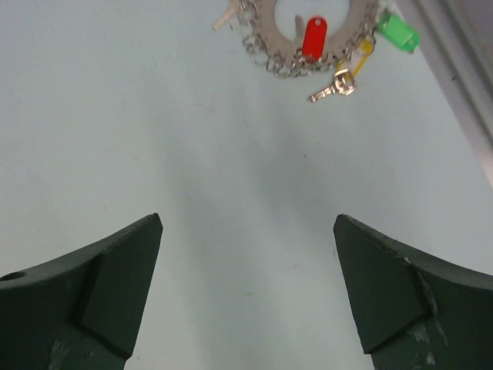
which way should the gripper go, right or left, to line up with the green tag located at <393, 27>?
=> Right.
Tell me if the gripper is on the right or left side of the red tag located at <313, 42> as shown in the photo.
=> Left.
